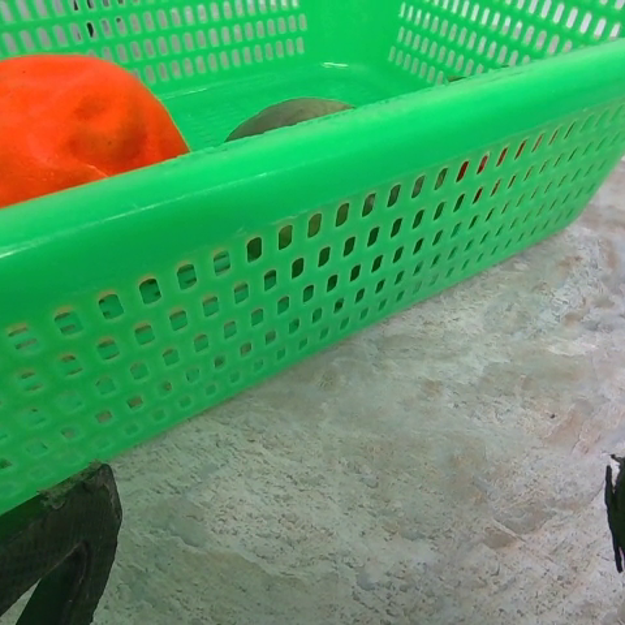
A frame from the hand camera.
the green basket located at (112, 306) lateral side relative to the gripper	Left
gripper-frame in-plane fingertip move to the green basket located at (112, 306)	47 mm left, 31 mm up
